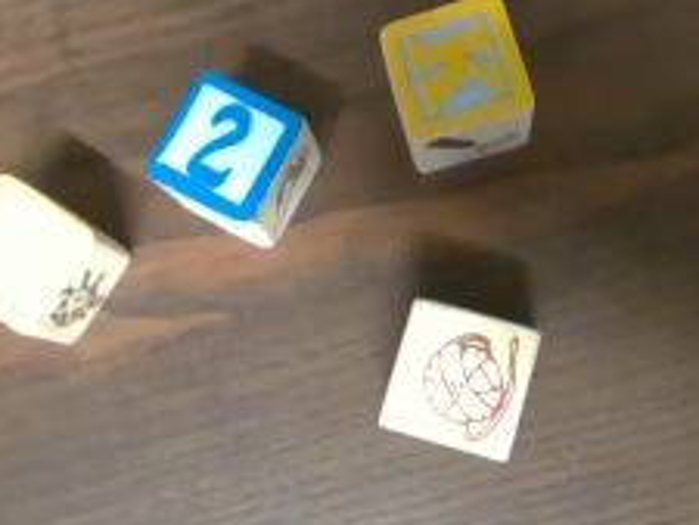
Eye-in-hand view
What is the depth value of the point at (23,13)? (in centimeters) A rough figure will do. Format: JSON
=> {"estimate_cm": 29}
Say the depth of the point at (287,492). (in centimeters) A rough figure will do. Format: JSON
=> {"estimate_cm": 26}
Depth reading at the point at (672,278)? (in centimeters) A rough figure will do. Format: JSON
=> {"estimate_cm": 26}
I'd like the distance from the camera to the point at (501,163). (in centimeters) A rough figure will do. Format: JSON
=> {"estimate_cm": 27}
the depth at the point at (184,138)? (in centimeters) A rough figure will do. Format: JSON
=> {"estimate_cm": 24}
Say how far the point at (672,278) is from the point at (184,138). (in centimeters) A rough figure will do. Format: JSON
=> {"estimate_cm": 13}
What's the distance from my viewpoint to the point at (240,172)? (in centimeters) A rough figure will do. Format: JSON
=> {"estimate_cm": 24}
